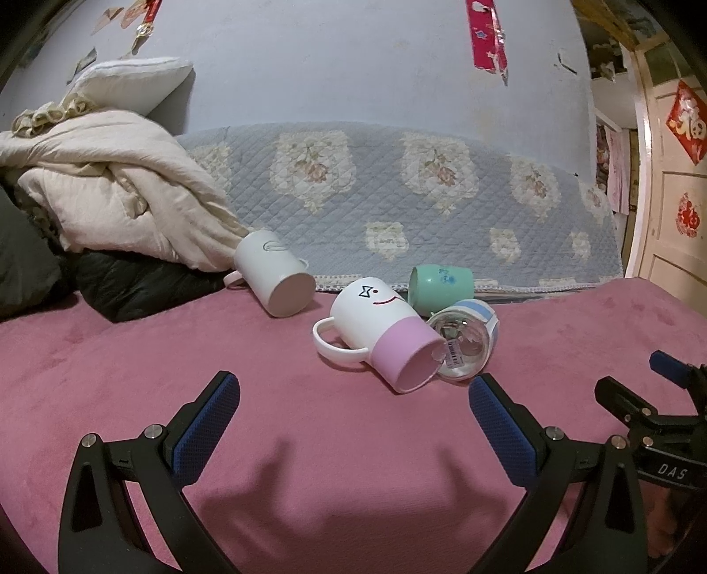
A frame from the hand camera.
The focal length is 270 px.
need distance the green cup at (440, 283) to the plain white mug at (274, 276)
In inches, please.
9.2 in

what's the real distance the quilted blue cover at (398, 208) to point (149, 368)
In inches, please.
21.1 in

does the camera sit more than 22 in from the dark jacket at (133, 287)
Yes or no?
no

